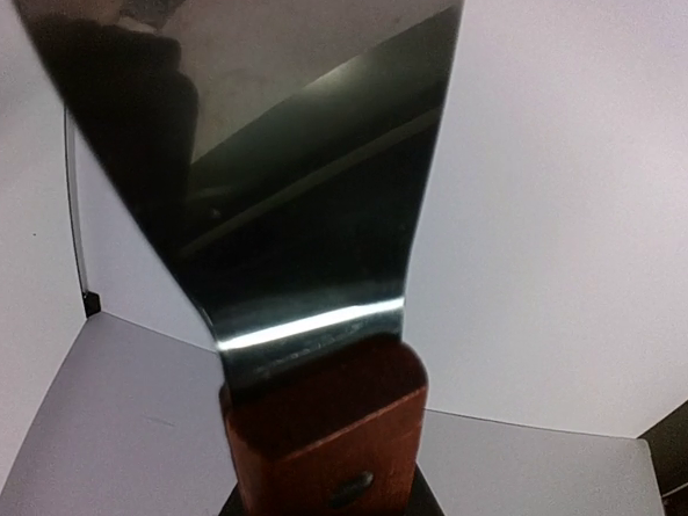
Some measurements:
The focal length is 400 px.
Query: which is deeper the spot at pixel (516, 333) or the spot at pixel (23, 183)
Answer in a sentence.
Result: Between the spot at pixel (516, 333) and the spot at pixel (23, 183), the greater distance from the camera belongs to the spot at pixel (516, 333).
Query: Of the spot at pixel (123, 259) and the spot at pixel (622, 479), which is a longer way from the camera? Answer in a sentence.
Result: Of the spot at pixel (123, 259) and the spot at pixel (622, 479), the more distant from the viewpoint is the spot at pixel (622, 479).
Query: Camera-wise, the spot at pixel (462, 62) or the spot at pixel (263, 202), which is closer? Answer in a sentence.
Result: Of the spot at pixel (462, 62) and the spot at pixel (263, 202), the one in front from the camera's view is the spot at pixel (263, 202).
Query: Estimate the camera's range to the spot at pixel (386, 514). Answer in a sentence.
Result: Along the camera's viewing axis, the spot at pixel (386, 514) is 0.065 m out.
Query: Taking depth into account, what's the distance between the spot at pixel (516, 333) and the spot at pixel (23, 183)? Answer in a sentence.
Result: The Euclidean distance from the spot at pixel (516, 333) to the spot at pixel (23, 183) measures 0.431 m.
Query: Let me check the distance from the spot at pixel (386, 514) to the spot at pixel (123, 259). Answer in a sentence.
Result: The spot at pixel (123, 259) lies at a distance from the spot at pixel (386, 514) of about 0.351 m.
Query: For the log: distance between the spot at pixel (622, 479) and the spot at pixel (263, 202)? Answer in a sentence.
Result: The estimated distance from the spot at pixel (263, 202) to the spot at pixel (622, 479) is 0.767 m.
